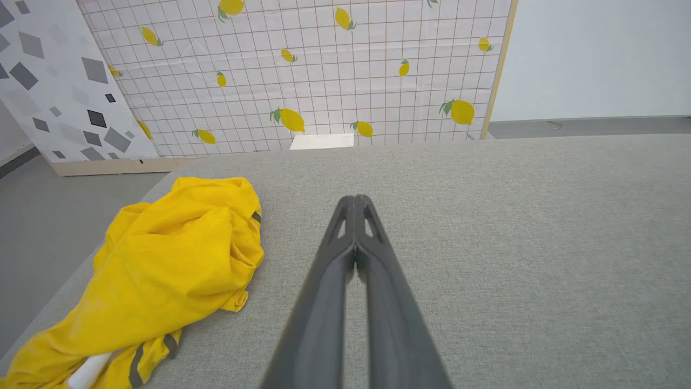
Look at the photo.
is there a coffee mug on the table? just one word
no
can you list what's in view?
there's a bunched-up yellow cloth item with dark stripes, a grey surface, a board with a lemon and grid pattern, a panel with grey and black squares, and the gripper's fingers.
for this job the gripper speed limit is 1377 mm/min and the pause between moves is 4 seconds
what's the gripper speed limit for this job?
the gripper speed limit is 1377 mm/min.
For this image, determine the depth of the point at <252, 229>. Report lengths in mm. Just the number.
265
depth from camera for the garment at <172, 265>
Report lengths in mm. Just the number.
191
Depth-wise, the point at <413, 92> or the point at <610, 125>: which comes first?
point at <413, 92>
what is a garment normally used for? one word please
wearing
